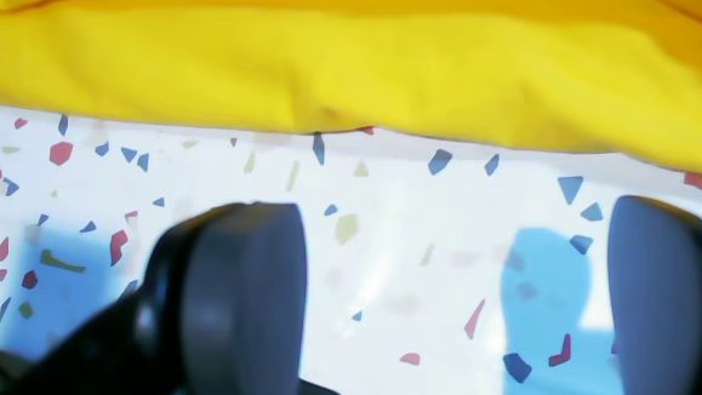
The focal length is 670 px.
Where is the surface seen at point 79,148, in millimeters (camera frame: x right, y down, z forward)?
(-129, -22, 350)

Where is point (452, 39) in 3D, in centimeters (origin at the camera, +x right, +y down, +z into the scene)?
(3.9, -5.8, 24.8)

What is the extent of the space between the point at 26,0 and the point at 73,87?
5.8 centimetres

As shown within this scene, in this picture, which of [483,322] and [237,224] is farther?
[483,322]

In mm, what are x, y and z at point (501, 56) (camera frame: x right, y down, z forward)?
(54, -50, 237)

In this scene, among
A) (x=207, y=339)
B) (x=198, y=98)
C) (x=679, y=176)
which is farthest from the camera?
(x=198, y=98)

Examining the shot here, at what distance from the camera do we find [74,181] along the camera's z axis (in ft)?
1.13

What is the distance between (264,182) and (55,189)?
0.395 ft

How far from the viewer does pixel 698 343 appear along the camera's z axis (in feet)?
0.24

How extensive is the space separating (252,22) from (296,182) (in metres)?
0.07

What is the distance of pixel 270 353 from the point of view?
0.315 feet

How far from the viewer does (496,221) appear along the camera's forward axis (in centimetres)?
24.0

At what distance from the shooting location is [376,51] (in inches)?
10.38

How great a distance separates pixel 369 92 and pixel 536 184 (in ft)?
0.24

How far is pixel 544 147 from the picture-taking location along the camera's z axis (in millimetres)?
232

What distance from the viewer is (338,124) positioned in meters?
0.27

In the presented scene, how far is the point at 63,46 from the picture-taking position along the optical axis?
34.9 centimetres

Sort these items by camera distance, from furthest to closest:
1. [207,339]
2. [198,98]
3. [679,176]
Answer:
[198,98], [679,176], [207,339]

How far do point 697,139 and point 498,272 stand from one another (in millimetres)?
80

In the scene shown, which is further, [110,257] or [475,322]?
[110,257]

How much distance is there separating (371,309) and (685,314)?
0.599 ft

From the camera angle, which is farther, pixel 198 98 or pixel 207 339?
pixel 198 98

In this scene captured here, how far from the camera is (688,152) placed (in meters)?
0.20
